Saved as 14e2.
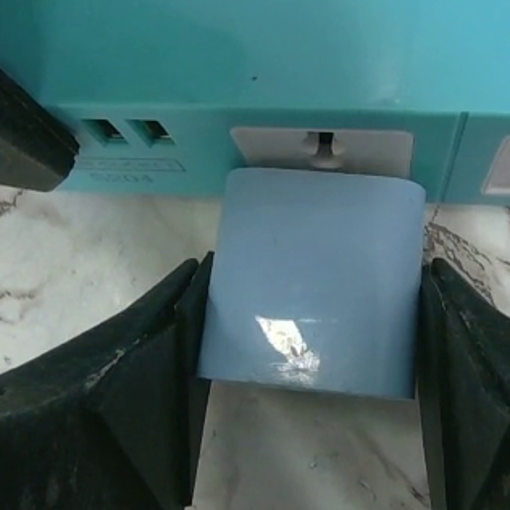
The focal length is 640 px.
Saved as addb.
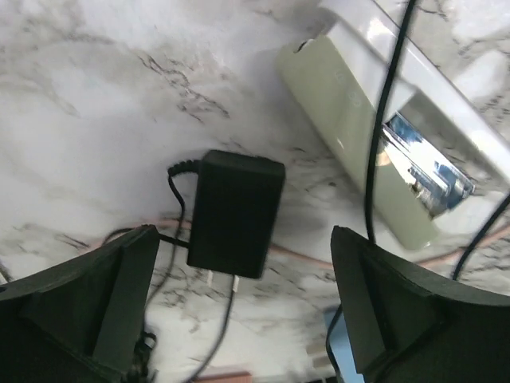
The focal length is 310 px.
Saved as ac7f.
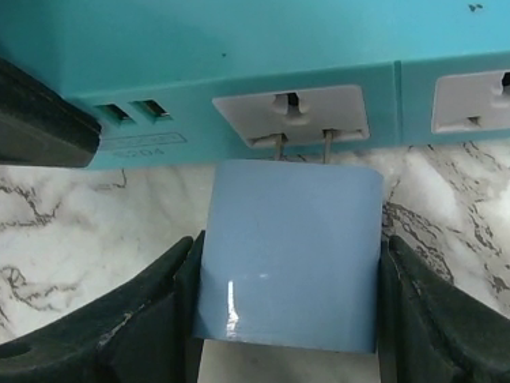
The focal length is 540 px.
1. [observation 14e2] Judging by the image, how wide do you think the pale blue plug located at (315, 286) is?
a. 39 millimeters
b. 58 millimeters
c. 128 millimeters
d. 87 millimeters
a
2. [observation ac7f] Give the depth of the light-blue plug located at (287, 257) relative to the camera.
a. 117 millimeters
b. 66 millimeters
a
